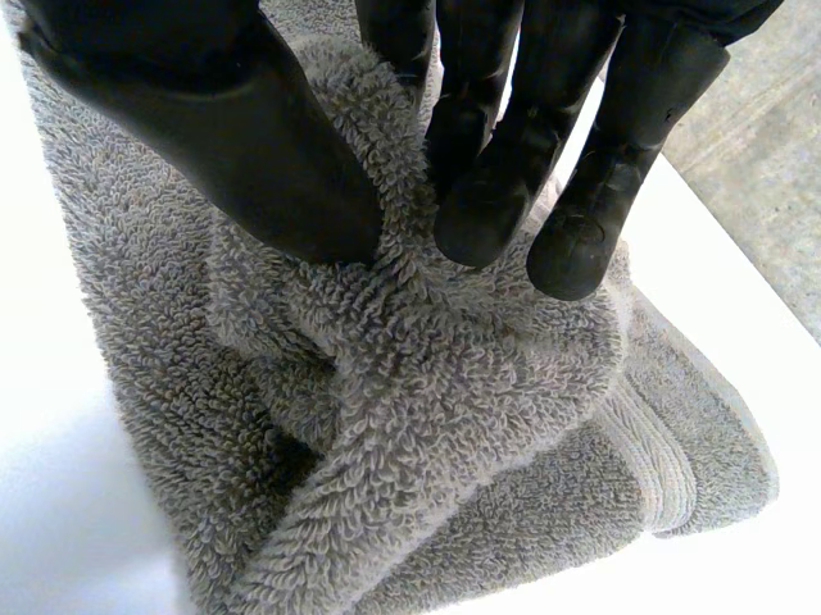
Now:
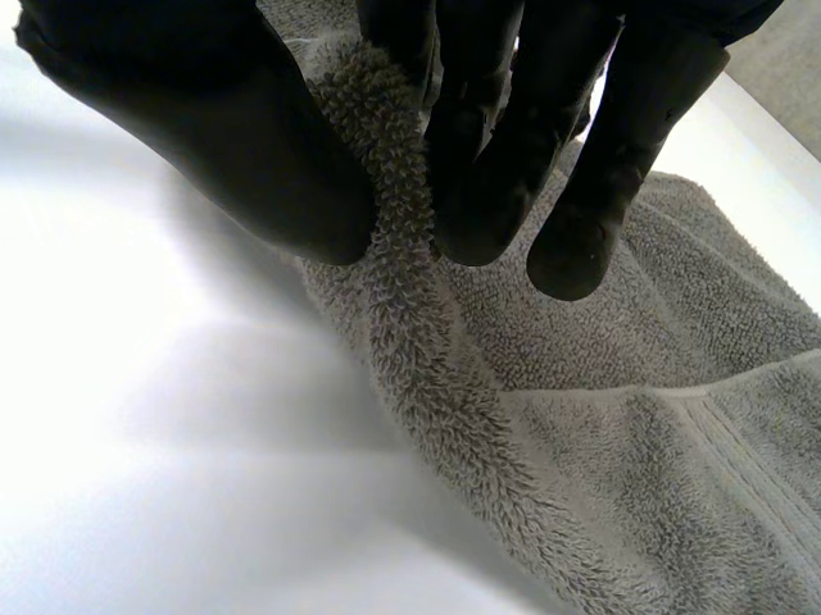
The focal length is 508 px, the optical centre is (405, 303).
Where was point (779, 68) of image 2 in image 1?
out of view
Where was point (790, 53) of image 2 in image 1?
out of view
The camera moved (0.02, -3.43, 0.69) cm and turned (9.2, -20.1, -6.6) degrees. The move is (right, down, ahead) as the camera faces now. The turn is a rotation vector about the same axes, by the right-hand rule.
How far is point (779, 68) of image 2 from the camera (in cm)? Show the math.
Match in image 1: out of view, so can't triangulate
Depth: about 70.0 cm
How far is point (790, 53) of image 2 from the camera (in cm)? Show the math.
Match in image 1: out of view, so can't triangulate
Depth: about 68.9 cm
